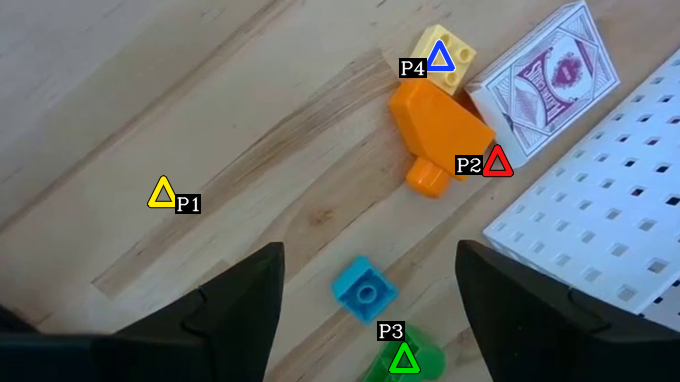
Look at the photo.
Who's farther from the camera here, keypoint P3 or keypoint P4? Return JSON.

{"value": "keypoint P3"}

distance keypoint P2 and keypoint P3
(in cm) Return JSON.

{"value_cm": 15.9}

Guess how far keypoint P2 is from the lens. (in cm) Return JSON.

{"value_cm": 27.2}

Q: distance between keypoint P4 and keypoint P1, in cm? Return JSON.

{"value_cm": 19.0}

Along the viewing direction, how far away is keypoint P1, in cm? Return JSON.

{"value_cm": 23.0}

